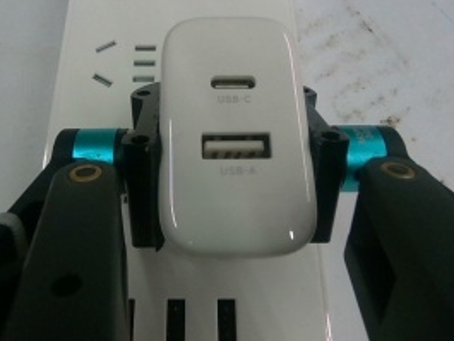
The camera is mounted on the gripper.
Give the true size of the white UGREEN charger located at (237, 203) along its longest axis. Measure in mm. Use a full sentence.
Taking its longest dimension, the white UGREEN charger located at (237, 203) measures about 61 mm.
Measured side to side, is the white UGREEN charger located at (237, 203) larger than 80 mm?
Nope.
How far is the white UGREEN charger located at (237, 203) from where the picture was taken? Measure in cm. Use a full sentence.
The white UGREEN charger located at (237, 203) has a depth from the camera of 8.5 cm.
